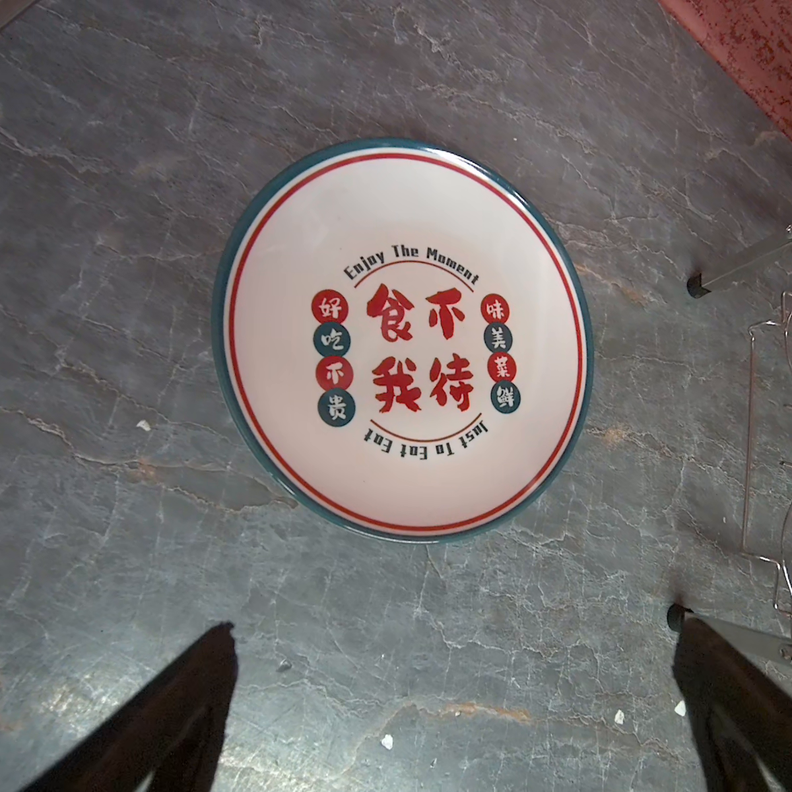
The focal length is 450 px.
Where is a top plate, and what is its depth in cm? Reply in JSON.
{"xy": [402, 317], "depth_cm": 24.6}
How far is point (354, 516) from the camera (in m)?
0.205
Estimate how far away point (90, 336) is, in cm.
21.0
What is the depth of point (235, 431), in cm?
22.5
